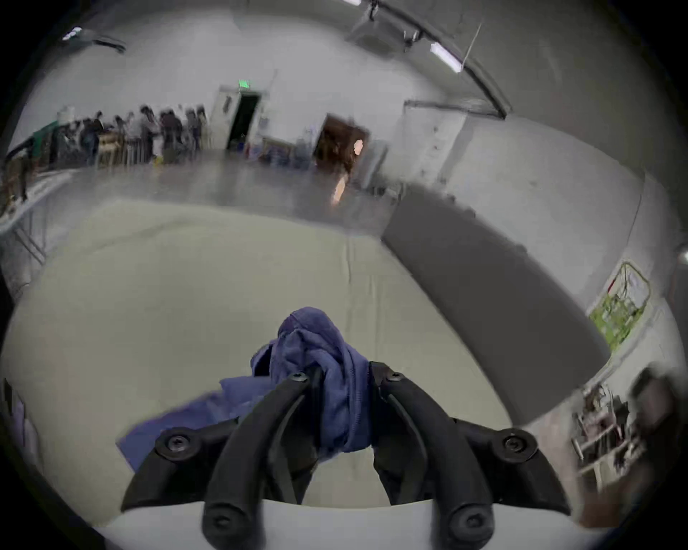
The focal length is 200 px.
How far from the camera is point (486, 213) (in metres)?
5.35

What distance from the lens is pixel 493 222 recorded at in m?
5.14

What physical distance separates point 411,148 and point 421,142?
0.55 meters

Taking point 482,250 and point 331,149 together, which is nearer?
point 482,250

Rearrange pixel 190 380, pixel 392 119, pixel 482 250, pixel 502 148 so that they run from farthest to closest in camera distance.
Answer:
pixel 392 119, pixel 502 148, pixel 482 250, pixel 190 380

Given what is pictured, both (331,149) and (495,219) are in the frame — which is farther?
(331,149)

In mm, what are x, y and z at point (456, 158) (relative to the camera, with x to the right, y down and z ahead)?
(4220, -4410, 6106)

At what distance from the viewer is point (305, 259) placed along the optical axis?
3.011 feet

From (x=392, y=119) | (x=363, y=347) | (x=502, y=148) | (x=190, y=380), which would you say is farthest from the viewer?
(x=392, y=119)

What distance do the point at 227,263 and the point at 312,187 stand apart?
4130 mm

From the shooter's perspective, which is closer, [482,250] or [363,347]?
[363,347]

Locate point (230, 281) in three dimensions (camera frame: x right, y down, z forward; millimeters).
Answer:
(-391, 20, 633)

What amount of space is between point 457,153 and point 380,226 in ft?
18.18

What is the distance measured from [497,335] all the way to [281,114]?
701.3 cm

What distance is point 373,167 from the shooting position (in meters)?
5.98

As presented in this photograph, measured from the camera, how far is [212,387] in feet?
1.17

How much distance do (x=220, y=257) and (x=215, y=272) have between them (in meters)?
0.09

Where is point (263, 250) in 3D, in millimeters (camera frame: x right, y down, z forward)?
(-358, -109, 851)

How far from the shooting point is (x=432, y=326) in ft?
2.86

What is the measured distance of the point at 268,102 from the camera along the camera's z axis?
4.32 meters

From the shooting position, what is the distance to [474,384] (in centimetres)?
65.1

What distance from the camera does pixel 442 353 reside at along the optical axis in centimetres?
74.2

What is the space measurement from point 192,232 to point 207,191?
7.156ft
